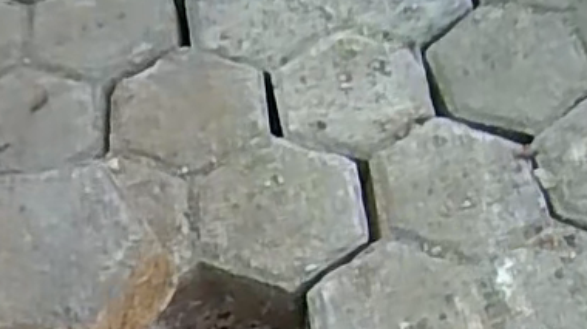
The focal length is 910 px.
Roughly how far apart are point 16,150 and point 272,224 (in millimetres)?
173

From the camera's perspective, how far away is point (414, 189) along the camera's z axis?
52.8 cm

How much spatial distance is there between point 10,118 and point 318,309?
241 millimetres

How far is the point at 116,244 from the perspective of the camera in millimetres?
444

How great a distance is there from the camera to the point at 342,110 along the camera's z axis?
0.575 metres

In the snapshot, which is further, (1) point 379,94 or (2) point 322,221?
(1) point 379,94

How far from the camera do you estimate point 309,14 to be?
62.4 centimetres

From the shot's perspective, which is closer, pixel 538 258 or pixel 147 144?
pixel 538 258

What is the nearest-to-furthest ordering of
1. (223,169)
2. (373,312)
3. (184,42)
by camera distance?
(373,312)
(223,169)
(184,42)

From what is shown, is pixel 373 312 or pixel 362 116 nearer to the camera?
pixel 373 312

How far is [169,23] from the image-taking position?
2.048ft

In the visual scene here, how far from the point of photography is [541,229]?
0.513 meters

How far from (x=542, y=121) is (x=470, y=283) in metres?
0.127

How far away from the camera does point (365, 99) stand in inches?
22.72

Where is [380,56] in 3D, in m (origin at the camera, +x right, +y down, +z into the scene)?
(0.057, -0.070, 0.597)

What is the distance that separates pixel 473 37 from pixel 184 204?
21.9 cm

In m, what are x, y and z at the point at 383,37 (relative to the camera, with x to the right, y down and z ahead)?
(0.060, -0.084, 0.606)

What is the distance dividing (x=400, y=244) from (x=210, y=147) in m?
0.133

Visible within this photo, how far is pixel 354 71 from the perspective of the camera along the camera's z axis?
591mm

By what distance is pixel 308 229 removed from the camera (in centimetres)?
51.7

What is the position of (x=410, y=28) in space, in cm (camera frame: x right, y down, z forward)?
(7.7, -9.0, 60.8)

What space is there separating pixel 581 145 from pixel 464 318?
0.140 metres

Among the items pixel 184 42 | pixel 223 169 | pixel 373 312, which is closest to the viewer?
pixel 373 312
